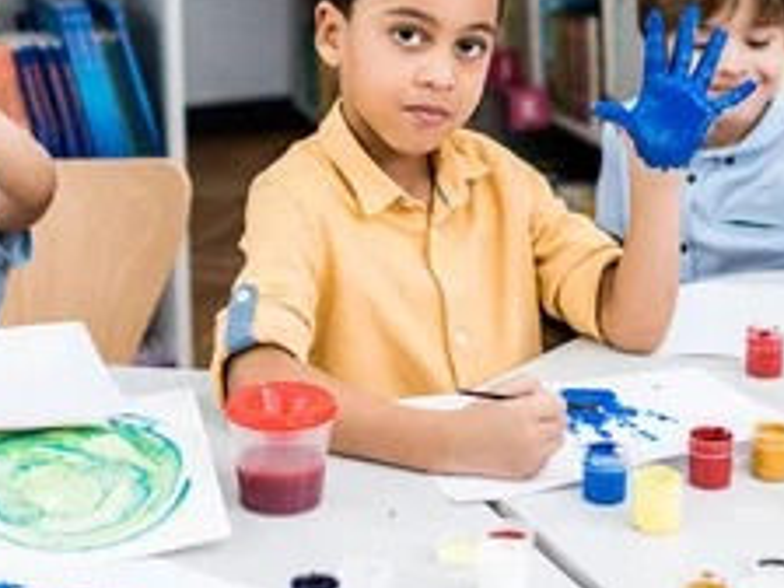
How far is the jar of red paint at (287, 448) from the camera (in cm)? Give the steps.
Edges: (280, 380), (280, 516)
Physical span ≈ 10.6 cm
Span in the image = 516 − 380 = 136 px
Focal length ≈ 1990 px
Depth = focal length × physical span / span in the image = 1990 × 10.6 / 136 = 155.1 cm
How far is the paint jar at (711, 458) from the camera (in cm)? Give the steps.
Edges: (711, 424), (711, 491)
Physical span ≈ 5.3 cm
Span in the image = 491 − 424 = 67 px
Depth = focal length × physical span / span in the image = 1990 × 5.3 / 67 = 157.4 cm
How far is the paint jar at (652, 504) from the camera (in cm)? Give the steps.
Edges: (656, 464), (656, 536)
Physical span ≈ 5.4 cm
Span in the image = 536 − 464 = 72 px
Depth = focal length × physical span / span in the image = 1990 × 5.4 / 72 = 149.2 cm
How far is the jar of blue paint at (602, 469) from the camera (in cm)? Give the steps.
Edges: (604, 439), (604, 507)
Physical span ≈ 5.3 cm
Span in the image = 507 − 439 = 68 px
Depth = focal length × physical span / span in the image = 1990 × 5.3 / 68 = 155.1 cm
